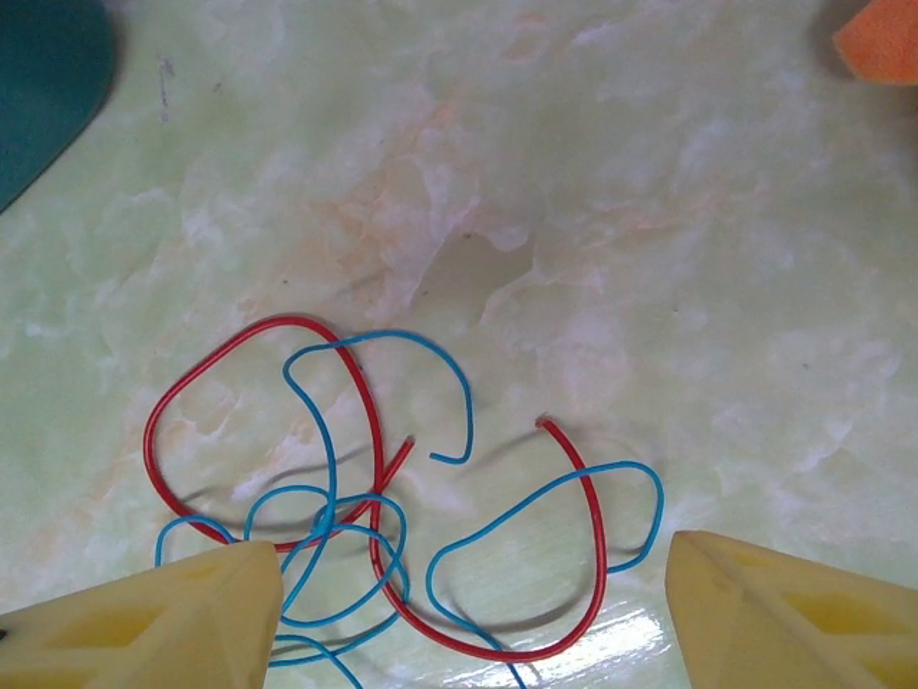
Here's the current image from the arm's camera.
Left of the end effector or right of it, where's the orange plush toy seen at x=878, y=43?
Right, I think.
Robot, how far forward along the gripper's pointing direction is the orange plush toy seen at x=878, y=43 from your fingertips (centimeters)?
11.4 centimeters ahead.
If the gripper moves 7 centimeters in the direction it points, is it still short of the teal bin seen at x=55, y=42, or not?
Yep.
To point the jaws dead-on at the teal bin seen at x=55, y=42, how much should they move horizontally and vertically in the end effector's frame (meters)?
Move 0.139 meters to the left and 0.087 meters up.
